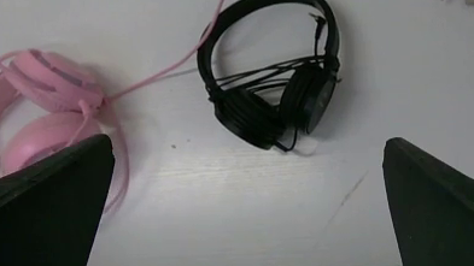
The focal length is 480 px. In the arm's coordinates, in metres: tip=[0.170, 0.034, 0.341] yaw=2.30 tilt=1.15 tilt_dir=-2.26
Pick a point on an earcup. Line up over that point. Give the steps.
Earcup: at (244, 112)
Going straight down, the gripper lands at: (368, 187)
Offset right in the picture ≈ -0.107 m
Offset up in the picture ≈ 0.068 m
Picture right, in the arm's axes = (cos(yaw), sin(yaw)) = (cos(2.30), sin(2.30)) = (-0.666, 0.746)
Picture up, in the arm's axes = (-sin(yaw), cos(yaw)) = (-0.746, -0.666)
Move = offset right × picture right + offset up × picture up = -0.107 × (-0.666, 0.746) + 0.068 × (-0.746, -0.666) = (0.021, -0.125) m
New position = tip + move = (0.170, 0.034) + (0.021, -0.125) = (0.191, -0.091) m
Distance to move = √(0.021² + (-0.125)²) = 0.127 m
Already lined up (within 0.02 m)? 0.127 ≥ 0.02, so no
